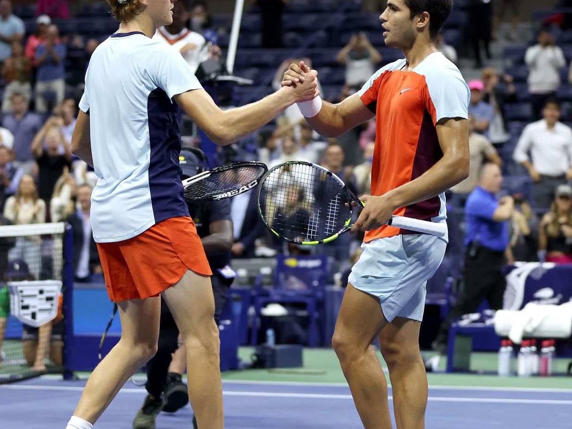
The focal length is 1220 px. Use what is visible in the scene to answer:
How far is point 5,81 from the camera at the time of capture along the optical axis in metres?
21.8

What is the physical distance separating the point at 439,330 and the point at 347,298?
8.52 metres

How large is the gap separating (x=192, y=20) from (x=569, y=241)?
840 centimetres

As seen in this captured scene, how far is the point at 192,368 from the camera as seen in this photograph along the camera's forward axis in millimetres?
5017

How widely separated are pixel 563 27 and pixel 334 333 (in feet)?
55.7

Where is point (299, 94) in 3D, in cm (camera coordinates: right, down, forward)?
(6, -49, 502)

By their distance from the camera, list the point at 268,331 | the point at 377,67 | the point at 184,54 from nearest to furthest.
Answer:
the point at 184,54 < the point at 268,331 < the point at 377,67

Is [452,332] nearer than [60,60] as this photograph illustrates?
Yes

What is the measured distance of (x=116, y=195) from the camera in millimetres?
5038

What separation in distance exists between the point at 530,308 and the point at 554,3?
14.0m

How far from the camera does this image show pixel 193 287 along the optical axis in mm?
5024

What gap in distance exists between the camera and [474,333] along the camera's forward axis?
39.4 feet

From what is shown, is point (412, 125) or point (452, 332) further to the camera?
point (452, 332)

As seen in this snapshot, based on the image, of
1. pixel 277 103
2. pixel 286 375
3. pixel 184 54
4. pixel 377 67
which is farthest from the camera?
pixel 377 67

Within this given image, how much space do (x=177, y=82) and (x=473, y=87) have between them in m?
12.1

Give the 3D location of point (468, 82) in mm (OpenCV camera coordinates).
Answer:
(3046, -2204, 20387)

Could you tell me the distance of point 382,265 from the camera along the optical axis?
5.03 m

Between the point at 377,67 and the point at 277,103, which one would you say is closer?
the point at 277,103

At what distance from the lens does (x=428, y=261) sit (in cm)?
510

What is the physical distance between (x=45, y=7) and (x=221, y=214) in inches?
686

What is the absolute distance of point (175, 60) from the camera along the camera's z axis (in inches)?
197

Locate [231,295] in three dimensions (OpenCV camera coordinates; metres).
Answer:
(-0.55, 0.80, 12.15)

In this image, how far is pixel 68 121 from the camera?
17.7 m
